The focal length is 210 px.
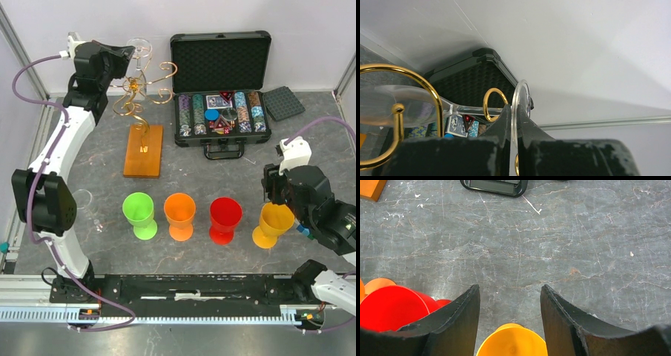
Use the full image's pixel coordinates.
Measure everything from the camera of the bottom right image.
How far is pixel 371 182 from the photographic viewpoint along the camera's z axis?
15.73 inches

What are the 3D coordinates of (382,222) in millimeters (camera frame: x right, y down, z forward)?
(-265, -90, 404)

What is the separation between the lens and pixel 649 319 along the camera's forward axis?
1.268 ft

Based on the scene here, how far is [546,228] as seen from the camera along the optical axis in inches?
16.38

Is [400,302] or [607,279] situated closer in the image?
[400,302]

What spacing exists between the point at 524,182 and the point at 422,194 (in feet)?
0.692

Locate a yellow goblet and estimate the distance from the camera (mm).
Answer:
[513, 355], 219 mm

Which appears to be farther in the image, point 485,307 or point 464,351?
point 485,307

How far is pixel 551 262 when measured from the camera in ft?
1.317

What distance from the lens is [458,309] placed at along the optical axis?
9.6 cm

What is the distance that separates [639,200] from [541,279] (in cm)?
27.5

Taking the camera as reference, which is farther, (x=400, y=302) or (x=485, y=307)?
(x=485, y=307)

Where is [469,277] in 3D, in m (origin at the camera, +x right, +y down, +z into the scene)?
(-0.087, 0.017, 0.388)

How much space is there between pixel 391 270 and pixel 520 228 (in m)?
0.261

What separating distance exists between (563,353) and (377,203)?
0.475 metres

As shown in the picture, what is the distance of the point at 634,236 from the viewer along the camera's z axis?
42.1cm

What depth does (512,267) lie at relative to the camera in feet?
1.298

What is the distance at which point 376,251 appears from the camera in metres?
0.391
